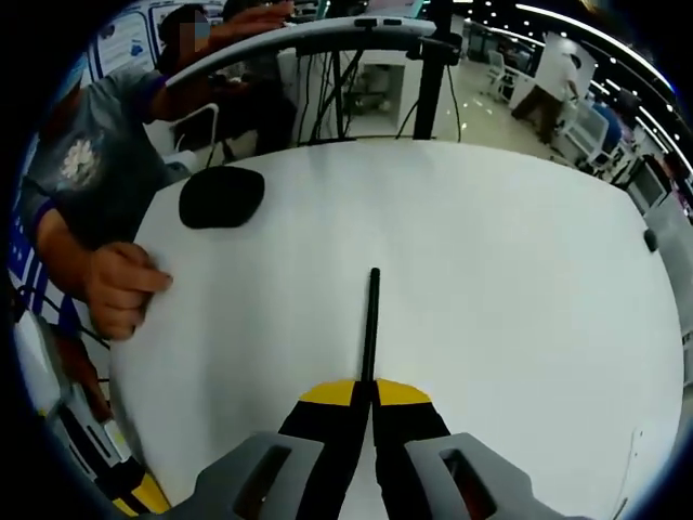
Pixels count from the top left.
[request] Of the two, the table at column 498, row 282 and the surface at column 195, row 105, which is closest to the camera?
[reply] Pretty sure it's the table at column 498, row 282.
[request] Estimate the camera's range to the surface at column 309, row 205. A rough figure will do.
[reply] Roughly 0.18 m from the viewpoint.
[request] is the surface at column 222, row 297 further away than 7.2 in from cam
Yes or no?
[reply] no
